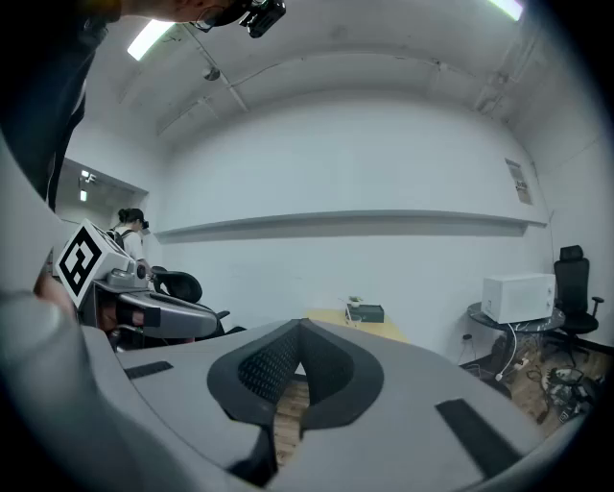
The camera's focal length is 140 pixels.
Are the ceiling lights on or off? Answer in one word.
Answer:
On
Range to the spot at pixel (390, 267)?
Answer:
approximately 40.5 inches
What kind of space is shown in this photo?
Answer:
An indoor room with white walls
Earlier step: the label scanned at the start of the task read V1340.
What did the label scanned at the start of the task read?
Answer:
The label read V1340.
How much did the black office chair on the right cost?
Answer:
Can't tell from the photo
